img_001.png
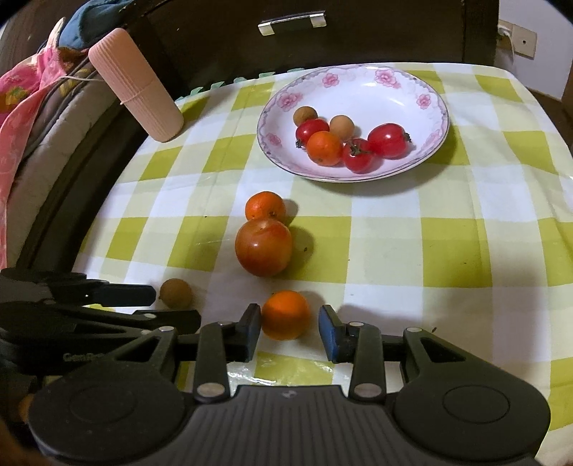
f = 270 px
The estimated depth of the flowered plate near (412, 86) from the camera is 22.0 centimetres.
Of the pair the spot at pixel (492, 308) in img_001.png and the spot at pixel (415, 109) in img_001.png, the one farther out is the spot at pixel (415, 109) in img_001.png.
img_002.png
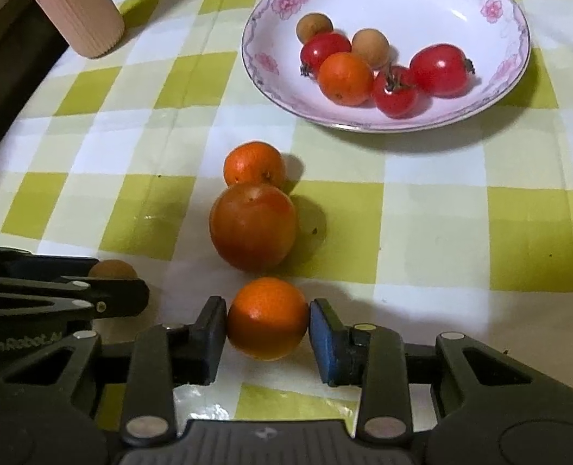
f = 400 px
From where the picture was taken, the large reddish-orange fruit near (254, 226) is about 18.0 centimetres away.
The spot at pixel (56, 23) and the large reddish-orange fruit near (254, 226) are 28.4 centimetres apart.
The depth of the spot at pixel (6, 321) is 9.3 centimetres.
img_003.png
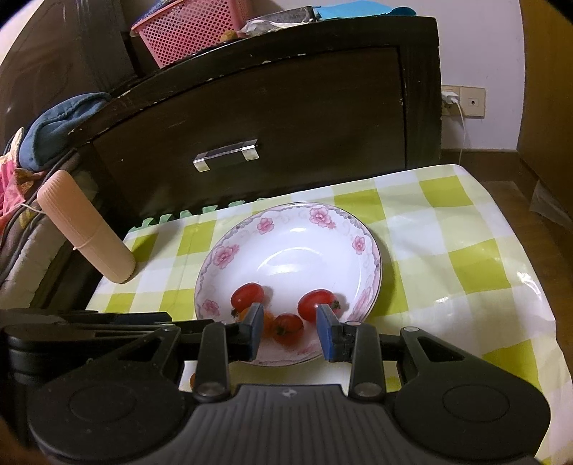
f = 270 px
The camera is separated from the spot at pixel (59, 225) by 24.5 centimetres.
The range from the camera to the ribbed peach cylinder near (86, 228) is 27.1 centimetres.
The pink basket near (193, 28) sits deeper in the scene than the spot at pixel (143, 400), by 31.8 centimetres.
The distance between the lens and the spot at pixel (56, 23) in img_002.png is 28.3 centimetres.
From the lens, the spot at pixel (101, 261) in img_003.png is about 30.6 centimetres away.
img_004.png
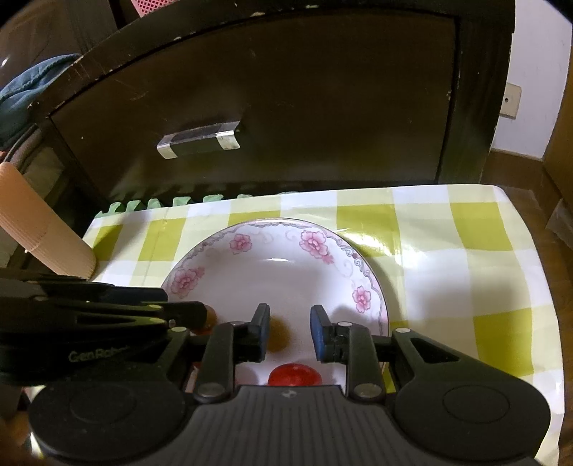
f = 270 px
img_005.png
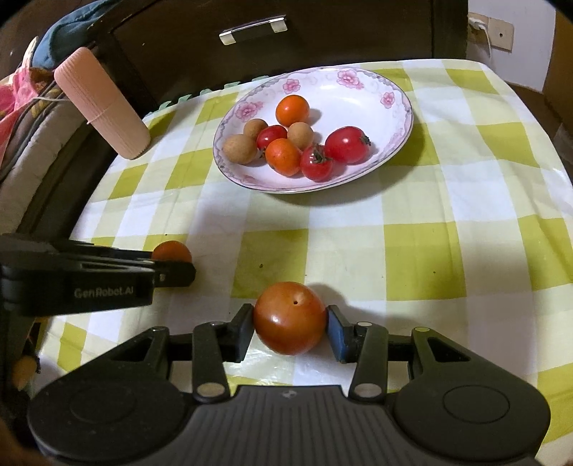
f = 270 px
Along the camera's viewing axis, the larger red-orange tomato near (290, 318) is 12.1 centimetres out.
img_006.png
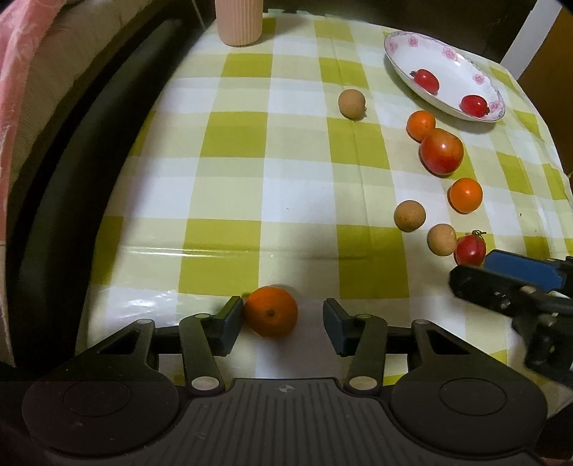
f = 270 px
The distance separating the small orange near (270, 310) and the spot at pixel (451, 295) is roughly 15.0 centimetres.
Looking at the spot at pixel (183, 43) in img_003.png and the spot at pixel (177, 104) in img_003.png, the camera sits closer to the spot at pixel (177, 104) in img_003.png.
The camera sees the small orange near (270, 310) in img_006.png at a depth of 14.3 centimetres.
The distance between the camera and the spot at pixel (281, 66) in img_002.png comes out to 24.5 centimetres.
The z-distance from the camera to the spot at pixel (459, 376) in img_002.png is 7.2 centimetres.
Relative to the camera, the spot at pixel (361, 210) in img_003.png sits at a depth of 30.1 centimetres.
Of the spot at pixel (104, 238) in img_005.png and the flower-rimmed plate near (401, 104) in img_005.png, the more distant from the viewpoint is the spot at pixel (104, 238) in img_005.png.
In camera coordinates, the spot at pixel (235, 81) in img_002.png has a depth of 27.1 centimetres.
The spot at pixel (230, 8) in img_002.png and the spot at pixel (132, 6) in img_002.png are 13.1 centimetres apart.
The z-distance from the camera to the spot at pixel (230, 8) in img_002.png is 31.1 centimetres.
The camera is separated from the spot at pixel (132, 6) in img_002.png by 35.7 centimetres.
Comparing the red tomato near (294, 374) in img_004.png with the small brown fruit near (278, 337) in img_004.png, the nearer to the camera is the red tomato.
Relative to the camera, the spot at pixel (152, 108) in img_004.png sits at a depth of 21.1 centimetres.
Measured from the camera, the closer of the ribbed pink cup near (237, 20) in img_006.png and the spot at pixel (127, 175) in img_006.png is the spot at pixel (127, 175) in img_006.png.
